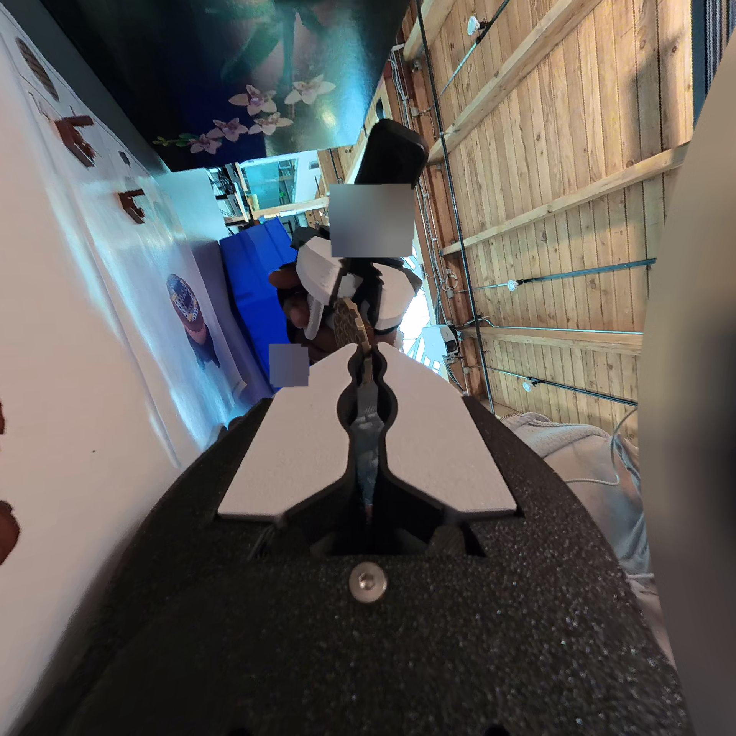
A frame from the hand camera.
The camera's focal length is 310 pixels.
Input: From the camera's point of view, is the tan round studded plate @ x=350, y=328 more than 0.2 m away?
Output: Nope
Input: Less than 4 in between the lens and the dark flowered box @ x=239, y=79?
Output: Nope
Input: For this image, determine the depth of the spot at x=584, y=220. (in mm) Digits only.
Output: 2800
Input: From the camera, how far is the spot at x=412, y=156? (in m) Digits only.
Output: 0.220
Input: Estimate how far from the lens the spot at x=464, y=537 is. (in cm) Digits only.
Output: 6.1
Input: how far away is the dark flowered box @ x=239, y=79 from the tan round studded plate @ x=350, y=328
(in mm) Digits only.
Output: 204
